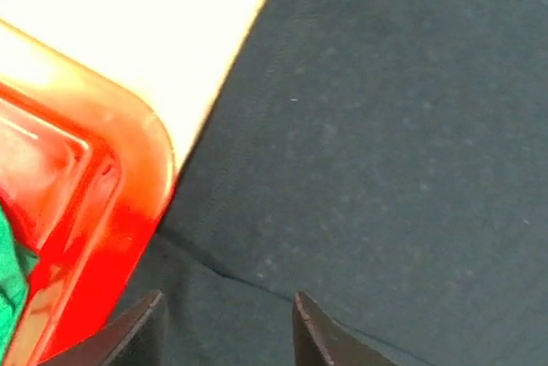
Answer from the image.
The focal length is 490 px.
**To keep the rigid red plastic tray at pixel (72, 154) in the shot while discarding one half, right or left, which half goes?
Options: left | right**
right

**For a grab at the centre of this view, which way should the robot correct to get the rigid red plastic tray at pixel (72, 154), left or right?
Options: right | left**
left

